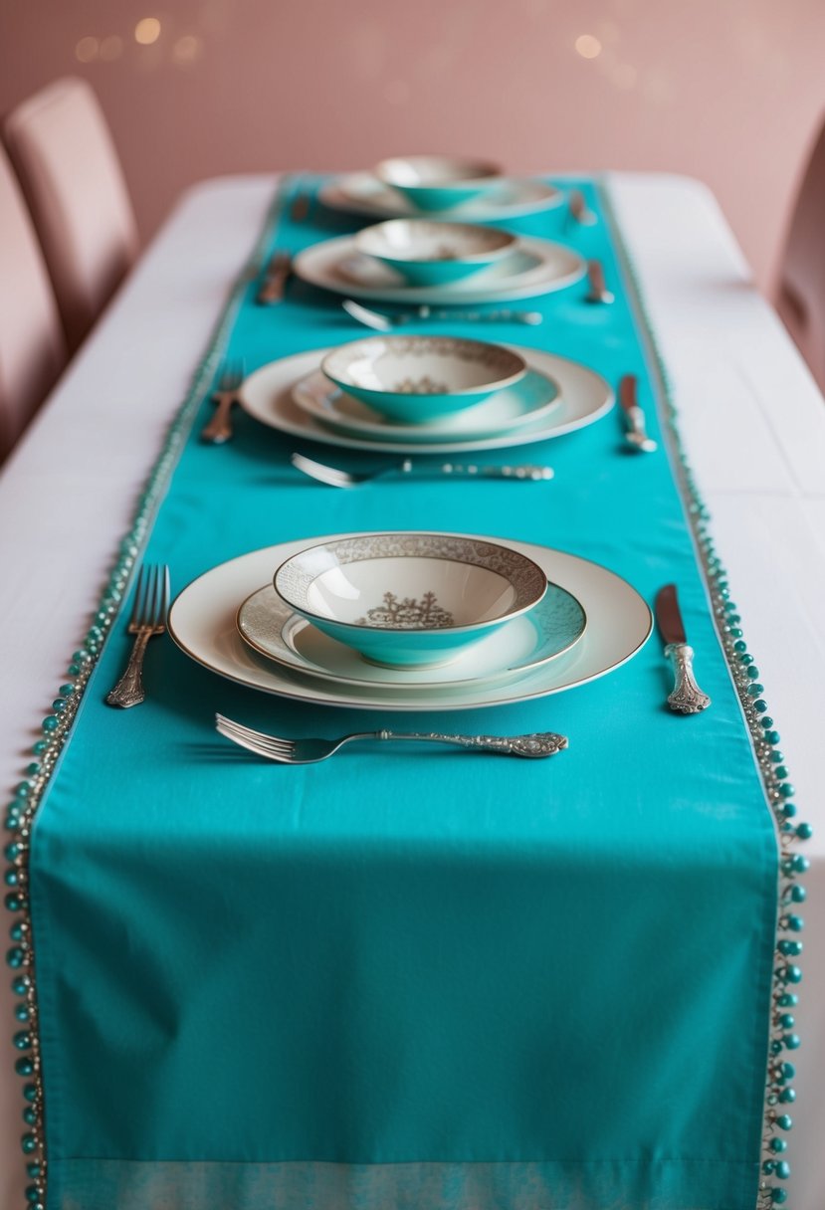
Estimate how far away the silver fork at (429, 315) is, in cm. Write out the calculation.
Endpoints: (342, 308), (541, 322)
Physical size ≈ 22.4 cm
Size in the image = sqrt((541 - 342)^2 + (322 - 308)^2) = 199 px
Focal length ≈ 1330 px
Distance from the camera = focal length * physical size / size in the image = 1330 * 22.4 / 199 = 149.7 cm
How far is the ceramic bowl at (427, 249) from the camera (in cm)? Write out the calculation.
Endpoints: (356, 246), (516, 246)
Physical size ≈ 20.5 cm
Size in the image = 516 - 356 = 160 px
Distance from the camera = focal length * physical size / size in the image = 1330 * 20.5 / 160 = 170.4 cm
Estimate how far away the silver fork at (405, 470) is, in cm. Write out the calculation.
Endpoints: (292, 465), (552, 479)
Physical size ≈ 21.1 cm
Size in the image = sqrt((552 - 292)^2 + (479 - 465)^2) = 260 px
Distance from the camera = focal length * physical size / size in the image = 1330 * 21.1 / 260 = 107.9 cm
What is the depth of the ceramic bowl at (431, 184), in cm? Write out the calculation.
Endpoints: (375, 172), (502, 172)
Physical size ≈ 19.7 cm
Size in the image = 502 - 375 = 127 px
Distance from the camera = focal length * physical size / size in the image = 1330 * 19.7 / 127 = 206.3 cm
